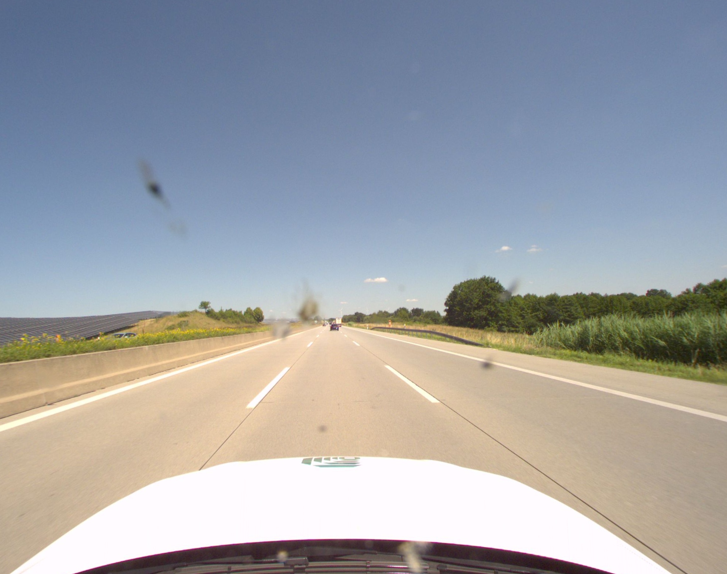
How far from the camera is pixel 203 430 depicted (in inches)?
188

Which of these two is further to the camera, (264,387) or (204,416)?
(264,387)

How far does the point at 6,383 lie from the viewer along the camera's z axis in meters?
5.67

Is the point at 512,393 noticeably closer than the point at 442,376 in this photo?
Yes

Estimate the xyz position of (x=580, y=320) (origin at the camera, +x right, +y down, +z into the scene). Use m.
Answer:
(12.04, 1.96, 21.60)

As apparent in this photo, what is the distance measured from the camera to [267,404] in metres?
6.38

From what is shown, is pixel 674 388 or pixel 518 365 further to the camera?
pixel 518 365

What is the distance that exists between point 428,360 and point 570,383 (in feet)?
18.5

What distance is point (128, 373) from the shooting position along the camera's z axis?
9351 millimetres

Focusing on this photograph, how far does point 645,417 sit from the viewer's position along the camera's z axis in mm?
5714

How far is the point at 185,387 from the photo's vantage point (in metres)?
8.15

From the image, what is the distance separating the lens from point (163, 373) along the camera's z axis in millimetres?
10666

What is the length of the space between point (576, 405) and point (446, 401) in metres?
2.15

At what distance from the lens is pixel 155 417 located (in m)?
5.45

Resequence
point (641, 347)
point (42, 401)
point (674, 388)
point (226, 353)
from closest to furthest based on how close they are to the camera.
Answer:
point (42, 401)
point (674, 388)
point (641, 347)
point (226, 353)

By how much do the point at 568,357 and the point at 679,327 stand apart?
382 cm

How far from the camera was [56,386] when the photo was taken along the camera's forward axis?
670 cm

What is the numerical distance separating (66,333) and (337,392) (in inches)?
276

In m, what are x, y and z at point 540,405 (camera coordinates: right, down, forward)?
(3.05, 2.07, 6.50)

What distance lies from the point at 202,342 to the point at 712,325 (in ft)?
62.6

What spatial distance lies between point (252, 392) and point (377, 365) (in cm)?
584

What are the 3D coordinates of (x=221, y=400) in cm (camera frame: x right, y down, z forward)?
(-288, 224, 680)

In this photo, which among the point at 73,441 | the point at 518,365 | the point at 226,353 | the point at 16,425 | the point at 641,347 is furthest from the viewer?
the point at 226,353
